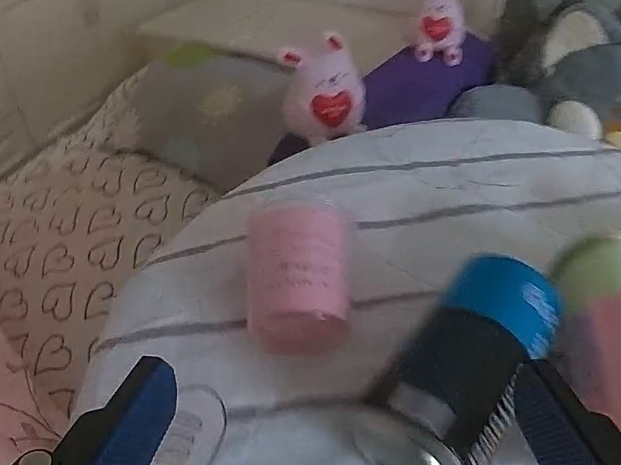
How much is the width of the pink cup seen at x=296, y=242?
About 5.4 cm.
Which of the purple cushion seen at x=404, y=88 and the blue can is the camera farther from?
The purple cushion.
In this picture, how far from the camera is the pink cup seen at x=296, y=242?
About 24.9 cm.
